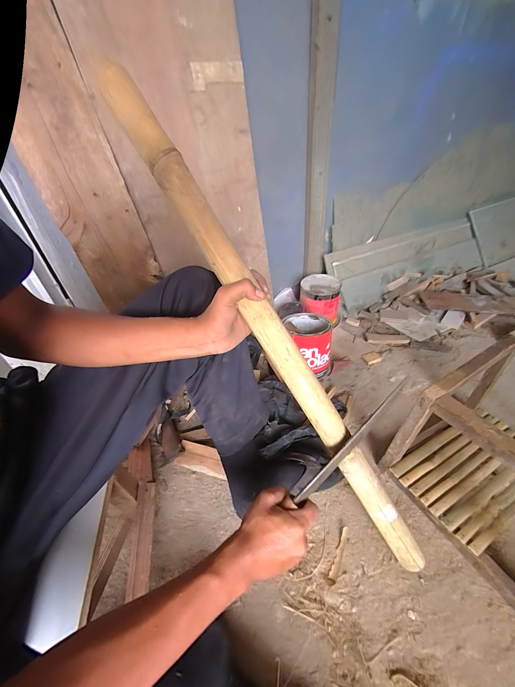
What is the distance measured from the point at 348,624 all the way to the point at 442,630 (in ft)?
0.459

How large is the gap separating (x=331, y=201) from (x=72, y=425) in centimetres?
115.2

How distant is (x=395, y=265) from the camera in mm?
1124

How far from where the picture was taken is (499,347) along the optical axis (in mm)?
488

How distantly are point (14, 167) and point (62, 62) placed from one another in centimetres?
25.6

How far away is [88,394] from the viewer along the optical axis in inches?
14.21

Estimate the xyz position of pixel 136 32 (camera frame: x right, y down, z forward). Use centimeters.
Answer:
(-26.2, -67.4, 55.6)

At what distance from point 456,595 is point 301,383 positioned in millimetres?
448

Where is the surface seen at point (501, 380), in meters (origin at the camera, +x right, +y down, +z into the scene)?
(0.718, 0.110, 0.756)

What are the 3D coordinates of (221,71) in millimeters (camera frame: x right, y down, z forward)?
(-89, -681, 643)

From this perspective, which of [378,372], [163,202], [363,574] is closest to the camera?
[363,574]

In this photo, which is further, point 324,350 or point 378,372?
point 378,372

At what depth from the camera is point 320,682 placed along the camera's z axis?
1.270ft

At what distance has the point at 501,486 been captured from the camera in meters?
0.510

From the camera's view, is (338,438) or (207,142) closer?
(338,438)

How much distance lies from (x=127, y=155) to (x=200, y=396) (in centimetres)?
62.6

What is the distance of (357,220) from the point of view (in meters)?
1.055

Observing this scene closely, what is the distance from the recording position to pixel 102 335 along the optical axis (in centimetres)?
34.0

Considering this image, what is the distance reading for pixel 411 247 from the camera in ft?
3.842

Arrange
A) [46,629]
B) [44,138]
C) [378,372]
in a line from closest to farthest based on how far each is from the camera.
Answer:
[46,629]
[44,138]
[378,372]

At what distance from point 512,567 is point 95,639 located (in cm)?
63.6

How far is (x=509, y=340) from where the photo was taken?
1.673 feet

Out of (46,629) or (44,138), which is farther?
(44,138)
